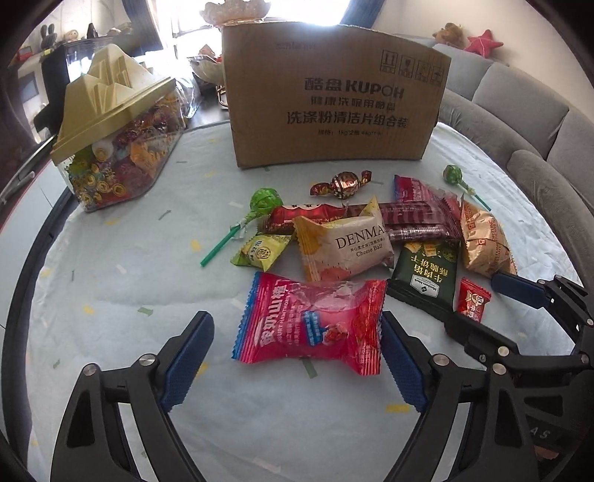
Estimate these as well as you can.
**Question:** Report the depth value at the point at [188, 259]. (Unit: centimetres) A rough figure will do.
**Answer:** ~15cm

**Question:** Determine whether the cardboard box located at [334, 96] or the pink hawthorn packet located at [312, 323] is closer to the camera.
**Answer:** the pink hawthorn packet

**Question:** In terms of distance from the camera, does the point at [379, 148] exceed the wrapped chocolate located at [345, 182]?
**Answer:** yes

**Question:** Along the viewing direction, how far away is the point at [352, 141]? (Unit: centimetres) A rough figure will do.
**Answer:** ~22cm

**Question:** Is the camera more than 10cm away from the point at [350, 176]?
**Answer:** yes

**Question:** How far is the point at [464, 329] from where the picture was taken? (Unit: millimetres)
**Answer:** ~100mm

